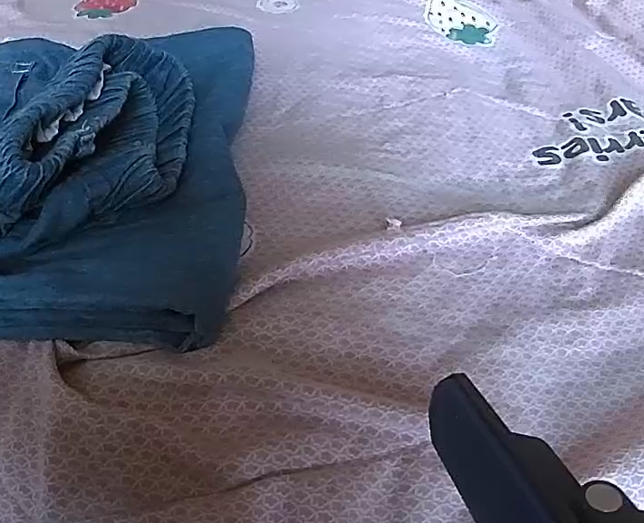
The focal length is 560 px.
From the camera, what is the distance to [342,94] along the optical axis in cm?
33.0

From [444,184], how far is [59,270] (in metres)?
0.186

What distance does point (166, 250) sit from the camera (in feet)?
0.651

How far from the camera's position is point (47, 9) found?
0.409m

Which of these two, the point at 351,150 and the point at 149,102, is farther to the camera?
the point at 351,150

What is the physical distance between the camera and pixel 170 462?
159 millimetres

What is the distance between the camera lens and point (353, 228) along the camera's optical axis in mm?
243

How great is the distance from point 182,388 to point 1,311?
76 millimetres

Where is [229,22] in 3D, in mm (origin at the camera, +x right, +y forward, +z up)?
(-66, 392, 183)

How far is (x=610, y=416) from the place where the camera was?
176 millimetres

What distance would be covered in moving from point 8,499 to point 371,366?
0.129 m

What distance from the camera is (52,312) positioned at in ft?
0.591

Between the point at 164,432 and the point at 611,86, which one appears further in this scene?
the point at 611,86

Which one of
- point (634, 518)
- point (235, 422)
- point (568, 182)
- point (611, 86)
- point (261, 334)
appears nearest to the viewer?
point (634, 518)

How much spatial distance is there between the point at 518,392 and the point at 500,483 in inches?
4.30

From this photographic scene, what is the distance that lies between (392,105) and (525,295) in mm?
157

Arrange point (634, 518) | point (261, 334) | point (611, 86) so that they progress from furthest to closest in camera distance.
point (611, 86), point (261, 334), point (634, 518)

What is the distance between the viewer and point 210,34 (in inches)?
12.99

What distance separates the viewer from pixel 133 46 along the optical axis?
0.245 meters

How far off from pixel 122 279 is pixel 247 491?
0.278ft

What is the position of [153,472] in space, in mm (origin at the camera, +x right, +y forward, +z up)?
(-49, 156, -66)

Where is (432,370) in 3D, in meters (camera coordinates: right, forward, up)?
(0.040, 0.191, -0.038)

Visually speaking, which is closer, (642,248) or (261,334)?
(261,334)
